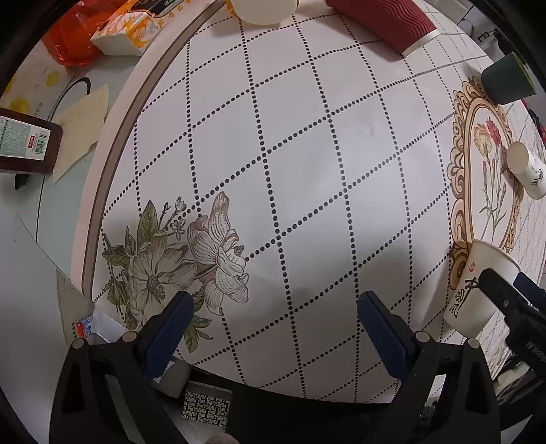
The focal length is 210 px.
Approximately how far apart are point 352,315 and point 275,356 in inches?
3.94

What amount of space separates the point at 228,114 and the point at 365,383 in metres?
0.386

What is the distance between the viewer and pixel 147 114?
0.631 ft

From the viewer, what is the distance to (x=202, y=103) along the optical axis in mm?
192

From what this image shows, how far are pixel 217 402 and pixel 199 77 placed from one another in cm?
99.9

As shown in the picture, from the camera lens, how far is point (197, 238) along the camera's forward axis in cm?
20.3

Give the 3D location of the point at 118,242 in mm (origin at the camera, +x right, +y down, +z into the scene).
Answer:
(-190, 14, 206)

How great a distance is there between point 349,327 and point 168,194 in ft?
0.815

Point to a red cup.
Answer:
(382,20)

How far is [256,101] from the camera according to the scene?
0.192 m

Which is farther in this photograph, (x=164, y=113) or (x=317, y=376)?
(x=317, y=376)

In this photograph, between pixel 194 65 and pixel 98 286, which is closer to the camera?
pixel 194 65

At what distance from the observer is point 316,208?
0.661ft

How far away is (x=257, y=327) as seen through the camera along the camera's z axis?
0.211 meters

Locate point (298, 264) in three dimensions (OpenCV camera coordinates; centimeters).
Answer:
(2.5, 3.3, 20.5)

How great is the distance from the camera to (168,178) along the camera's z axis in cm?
19.9

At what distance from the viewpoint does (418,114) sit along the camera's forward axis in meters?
0.190
